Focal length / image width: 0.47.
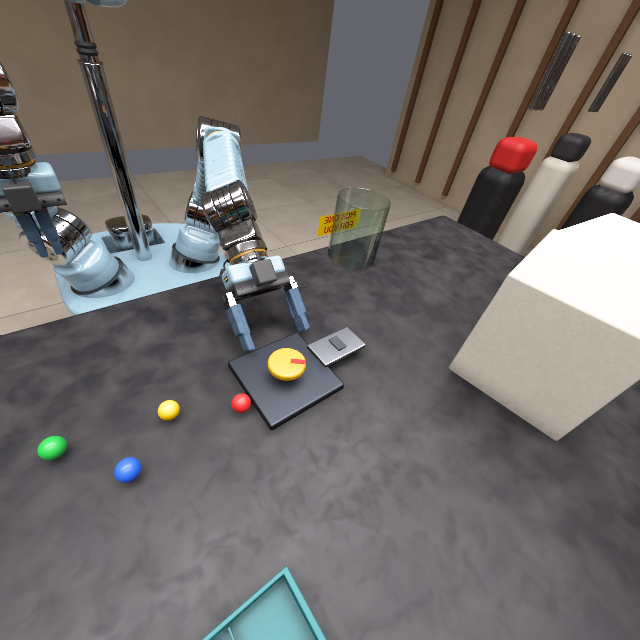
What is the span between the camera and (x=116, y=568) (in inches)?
11.82

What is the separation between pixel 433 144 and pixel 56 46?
3342mm

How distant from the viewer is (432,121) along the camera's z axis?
309.0 centimetres

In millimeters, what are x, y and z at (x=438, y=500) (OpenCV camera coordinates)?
(144, 220, 385)

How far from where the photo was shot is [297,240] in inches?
92.17

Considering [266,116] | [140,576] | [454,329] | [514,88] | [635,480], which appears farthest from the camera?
[266,116]

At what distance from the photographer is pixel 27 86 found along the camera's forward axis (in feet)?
8.449

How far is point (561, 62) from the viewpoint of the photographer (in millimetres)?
1248

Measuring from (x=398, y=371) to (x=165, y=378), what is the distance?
0.362m

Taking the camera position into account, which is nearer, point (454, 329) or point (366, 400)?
point (366, 400)

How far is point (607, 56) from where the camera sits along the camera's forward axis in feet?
6.665

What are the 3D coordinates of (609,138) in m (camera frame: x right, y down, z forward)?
(1.992, -1.249, 2.174)

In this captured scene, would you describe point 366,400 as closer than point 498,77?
Yes

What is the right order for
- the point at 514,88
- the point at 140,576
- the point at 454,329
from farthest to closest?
the point at 514,88, the point at 454,329, the point at 140,576

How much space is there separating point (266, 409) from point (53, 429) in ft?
0.842

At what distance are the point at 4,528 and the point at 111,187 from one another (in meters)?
2.947

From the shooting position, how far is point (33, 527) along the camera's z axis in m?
0.314

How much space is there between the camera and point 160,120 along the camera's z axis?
3249 mm

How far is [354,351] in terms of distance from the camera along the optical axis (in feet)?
1.711

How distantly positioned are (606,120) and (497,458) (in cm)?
288.1

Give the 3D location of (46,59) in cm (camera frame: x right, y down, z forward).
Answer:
(-220.8, -210.3, 255.1)

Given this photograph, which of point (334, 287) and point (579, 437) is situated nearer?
point (579, 437)

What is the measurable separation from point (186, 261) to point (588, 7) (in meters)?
3.027
